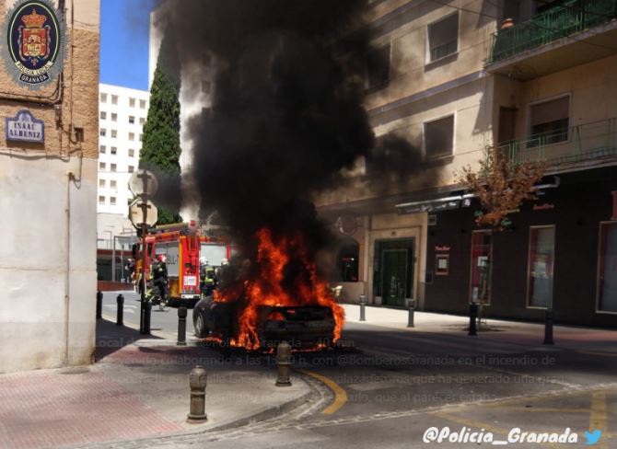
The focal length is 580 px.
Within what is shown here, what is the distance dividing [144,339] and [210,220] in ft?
11.0

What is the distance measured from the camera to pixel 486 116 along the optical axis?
1725 cm

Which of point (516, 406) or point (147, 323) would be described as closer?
point (516, 406)

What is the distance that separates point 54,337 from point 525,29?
14.4m

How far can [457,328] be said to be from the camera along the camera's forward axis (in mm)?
14648

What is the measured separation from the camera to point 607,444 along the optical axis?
4.75 meters

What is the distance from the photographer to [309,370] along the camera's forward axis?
8148mm

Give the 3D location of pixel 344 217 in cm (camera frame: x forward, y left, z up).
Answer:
(1970, -123, 23)

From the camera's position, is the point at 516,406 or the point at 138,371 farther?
the point at 138,371

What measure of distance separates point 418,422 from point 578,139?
1208 centimetres

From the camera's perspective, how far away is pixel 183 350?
963 centimetres

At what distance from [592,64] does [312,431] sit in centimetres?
1386

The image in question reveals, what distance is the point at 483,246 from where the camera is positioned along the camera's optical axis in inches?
708

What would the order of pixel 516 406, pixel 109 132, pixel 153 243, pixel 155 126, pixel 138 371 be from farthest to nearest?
pixel 109 132, pixel 155 126, pixel 153 243, pixel 138 371, pixel 516 406

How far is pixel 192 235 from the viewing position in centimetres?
1719

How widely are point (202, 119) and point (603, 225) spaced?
33.4ft

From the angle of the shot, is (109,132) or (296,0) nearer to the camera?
(296,0)

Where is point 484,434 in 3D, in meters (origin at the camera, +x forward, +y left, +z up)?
(5.09, -1.54, -1.84)

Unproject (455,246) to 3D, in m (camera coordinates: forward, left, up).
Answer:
(18.97, -4.78, -0.70)

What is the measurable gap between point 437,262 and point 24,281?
1473 cm

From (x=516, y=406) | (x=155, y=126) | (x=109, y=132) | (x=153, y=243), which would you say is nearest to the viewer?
(x=516, y=406)

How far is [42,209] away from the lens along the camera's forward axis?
753 centimetres

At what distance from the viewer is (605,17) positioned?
14.1 metres
